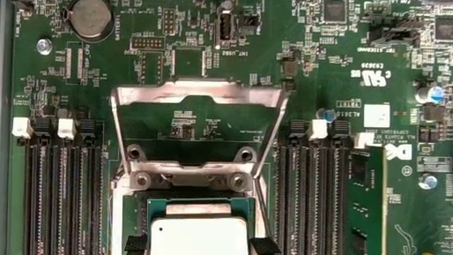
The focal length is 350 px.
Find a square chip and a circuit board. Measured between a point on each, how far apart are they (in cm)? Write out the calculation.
Square chip: at (446, 25), depth ≈ 17.7 cm
Circuit board: at (352, 48), depth ≈ 17.7 cm
Difference in the image plane ≈ 5.1 cm
Depth difference = 17.7 - 17.7 = 0.0 cm
Straight-line distance = sqrt(difference in the image plane^2 + depth difference^2) = sqrt(5.1^2 + 0.0^2) = 5.1 cm
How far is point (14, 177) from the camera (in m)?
0.171
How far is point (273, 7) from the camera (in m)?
0.177
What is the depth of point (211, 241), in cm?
14.4
